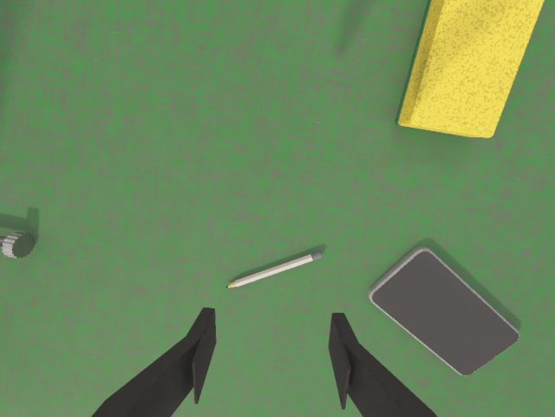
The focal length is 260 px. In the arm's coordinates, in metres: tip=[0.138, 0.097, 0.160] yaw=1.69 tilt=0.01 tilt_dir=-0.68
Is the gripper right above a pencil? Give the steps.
Pencil: at (277, 269)
Going straight down, the gripper lands at: (276, 234)
Error right in the picture ≈ 0.001 m
Error up in the picture ≈ -0.034 m
Picture right, in the arm's axes = (cos(yaw), sin(yaw)) = (cos(1.69), sin(1.69)) = (-0.119, 0.993)
Picture up, in the arm's axes = (-sin(yaw), cos(yaw)) = (-0.993, -0.119)
Move = error right × picture right + error up × picture up = 0.001 × (-0.119, 0.993) + (-0.034) × (-0.993, -0.119) = (0.034, 0.005) m
New position = tip + move = (0.138, 0.097) + (0.034, 0.005) = (0.172, 0.102) m
Length of the move = √(0.034² + 0.005²) = 0.034 m
Lined up (within 0.02 m)? 0.034 ≥ 0.02, so no
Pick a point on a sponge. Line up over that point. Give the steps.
Sponge: at (466, 64)
Going straight down, the gripper lands at: (276, 234)
Error right in the picture ≈ 0.126 m
Error up in the picture ≈ 0.146 m
Picture right, in the arm's axes = (cos(yaw), sin(yaw)) = (cos(1.69), sin(1.69)) = (-0.119, 0.993)
Picture up, in the arm's axes = (-sin(yaw), cos(yaw)) = (-0.993, -0.119)
Move = error right × picture right + error up × picture up = 0.126 × (-0.119, 0.993) + 0.146 × (-0.993, -0.119) = (-0.160, 0.108) m
New position = tip + move = (0.138, 0.097) + (-0.160, 0.108) = (-0.022, 0.205) m
Length of the move = √((-0.160)² + 0.108²) = 0.193 m
Already lined up (within 0.02 m)? 0.193 ≥ 0.02, so no
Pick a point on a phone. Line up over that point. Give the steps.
Phone: at (442, 312)
Going straight down, the gripper lands at: (276, 234)
Error right in the picture ≈ 0.171 m
Error up in the picture ≈ -0.074 m
Picture right, in the arm's axes = (cos(yaw), sin(yaw)) = (cos(1.69), sin(1.69)) = (-0.119, 0.993)
Picture up, in the arm's axes = (-sin(yaw), cos(yaw)) = (-0.993, -0.119)
Move = error right × picture right + error up × picture up = 0.171 × (-0.119, 0.993) + (-0.074) × (-0.993, -0.119) = (0.053, 0.179) m
New position = tip + move = (0.138, 0.097) + (0.053, 0.179) = (0.191, 0.276) m
Length of the move = √(0.053² + 0.179²) = 0.187 m
Already lined up (within 0.02 m)? 0.187 ≥ 0.02, so no
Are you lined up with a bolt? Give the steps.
Bolt: at (17, 244)
Going straight down, the gripper lands at: (276, 234)
Error right in the picture ≈ -0.239 m
Error up in the picture ≈ -0.014 m
Picture right, in the arm's axes = (cos(yaw), sin(yaw)) = (cos(1.69), sin(1.69)) = (-0.119, 0.993)
Picture up, in the arm's axes = (-sin(yaw), cos(yaw)) = (-0.993, -0.119)
Move = error right × picture right + error up × picture up = -0.239 × (-0.119, 0.993) + (-0.014) × (-0.993, -0.119) = (0.042, -0.236) m
New position = tip + move = (0.138, 0.097) + (0.042, -0.236) = (0.180, -0.139) m
Length of the move = √(0.042² + (-0.236)²) = 0.240 m
Lined up (within 0.02 m)? 0.240 ≥ 0.02, so no
